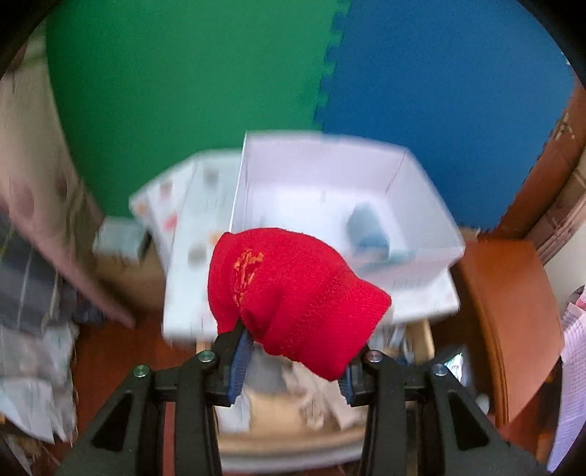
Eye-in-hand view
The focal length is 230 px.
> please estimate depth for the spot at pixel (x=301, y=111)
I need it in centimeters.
About 42.3 centimeters
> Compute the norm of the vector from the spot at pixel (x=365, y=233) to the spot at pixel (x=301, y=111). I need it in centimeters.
About 31.1 centimeters
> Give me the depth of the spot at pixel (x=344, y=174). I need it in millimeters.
About 400 millimeters
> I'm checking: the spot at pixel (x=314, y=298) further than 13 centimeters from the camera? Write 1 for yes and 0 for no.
0
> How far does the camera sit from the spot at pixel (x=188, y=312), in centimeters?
About 28.0 centimeters
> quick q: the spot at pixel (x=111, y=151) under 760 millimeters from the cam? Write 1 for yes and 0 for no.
1
